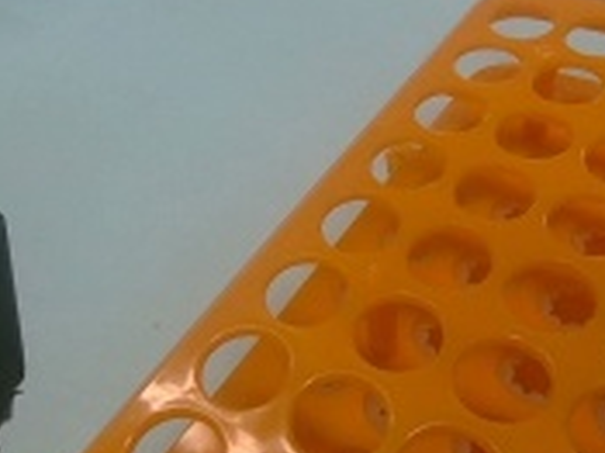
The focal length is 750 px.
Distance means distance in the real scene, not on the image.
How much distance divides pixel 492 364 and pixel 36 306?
5.92 inches

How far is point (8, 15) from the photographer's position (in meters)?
0.37

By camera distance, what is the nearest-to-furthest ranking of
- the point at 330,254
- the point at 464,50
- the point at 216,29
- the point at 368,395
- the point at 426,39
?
the point at 368,395 → the point at 330,254 → the point at 464,50 → the point at 426,39 → the point at 216,29

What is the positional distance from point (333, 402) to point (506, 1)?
0.14 metres

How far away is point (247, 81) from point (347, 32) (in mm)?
48

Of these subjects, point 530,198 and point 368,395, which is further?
point 530,198

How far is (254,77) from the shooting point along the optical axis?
11.96 inches

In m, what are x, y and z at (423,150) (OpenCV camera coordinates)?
(0.030, -0.019, 0.189)

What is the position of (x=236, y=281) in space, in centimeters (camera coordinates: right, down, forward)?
(-1.5, 1.2, 16.7)

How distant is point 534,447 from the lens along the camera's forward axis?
0.429 feet

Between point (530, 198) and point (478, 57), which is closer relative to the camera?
point (530, 198)

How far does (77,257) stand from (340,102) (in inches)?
4.41

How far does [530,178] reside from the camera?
17.5 cm

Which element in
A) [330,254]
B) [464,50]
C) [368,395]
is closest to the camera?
[368,395]

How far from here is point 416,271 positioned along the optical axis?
0.17 metres

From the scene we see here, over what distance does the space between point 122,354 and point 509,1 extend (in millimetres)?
155

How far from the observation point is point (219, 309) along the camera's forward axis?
0.16 meters

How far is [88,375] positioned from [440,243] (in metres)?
0.11

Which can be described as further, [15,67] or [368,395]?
[15,67]

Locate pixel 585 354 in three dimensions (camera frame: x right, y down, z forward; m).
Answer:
(0.053, 0.024, 0.142)

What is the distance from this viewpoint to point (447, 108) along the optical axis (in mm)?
201

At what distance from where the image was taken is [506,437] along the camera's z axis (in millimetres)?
132

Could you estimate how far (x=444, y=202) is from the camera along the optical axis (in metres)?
0.17
